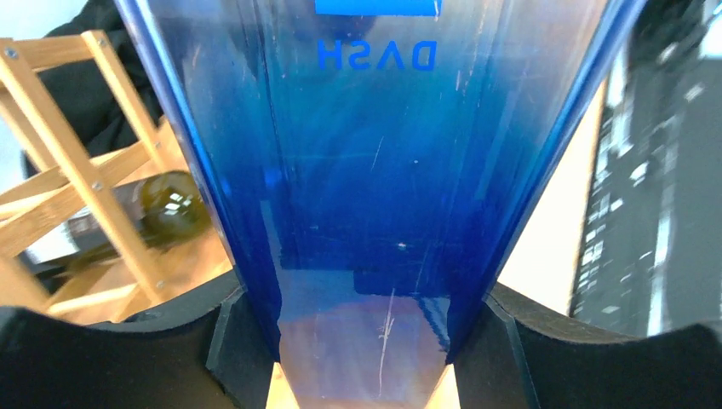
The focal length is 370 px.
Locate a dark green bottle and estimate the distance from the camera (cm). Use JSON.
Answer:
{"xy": [174, 209], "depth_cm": 34.6}

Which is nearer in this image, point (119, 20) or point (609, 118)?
point (609, 118)

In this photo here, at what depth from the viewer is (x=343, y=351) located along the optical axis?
113 millimetres

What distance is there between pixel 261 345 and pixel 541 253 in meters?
0.333

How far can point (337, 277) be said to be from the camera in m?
0.086

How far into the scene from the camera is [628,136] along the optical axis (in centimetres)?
38.8

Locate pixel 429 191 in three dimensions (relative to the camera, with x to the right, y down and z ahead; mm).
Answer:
(11, -3, 68)

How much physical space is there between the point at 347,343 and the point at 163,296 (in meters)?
0.301

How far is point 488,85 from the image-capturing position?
5.4 cm

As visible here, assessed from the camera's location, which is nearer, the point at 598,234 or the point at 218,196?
the point at 218,196

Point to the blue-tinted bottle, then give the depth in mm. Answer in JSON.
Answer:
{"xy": [375, 170], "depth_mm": 65}

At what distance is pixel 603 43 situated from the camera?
4.9cm

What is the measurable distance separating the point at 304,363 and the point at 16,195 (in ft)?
0.853

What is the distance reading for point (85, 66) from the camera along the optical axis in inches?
18.04

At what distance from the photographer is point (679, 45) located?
0.402m

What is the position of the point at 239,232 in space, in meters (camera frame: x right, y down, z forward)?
(-0.026, 0.005, 0.076)

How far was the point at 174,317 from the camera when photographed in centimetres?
7.4

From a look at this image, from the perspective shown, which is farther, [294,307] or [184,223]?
[184,223]

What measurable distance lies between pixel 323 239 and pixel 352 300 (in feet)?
0.076
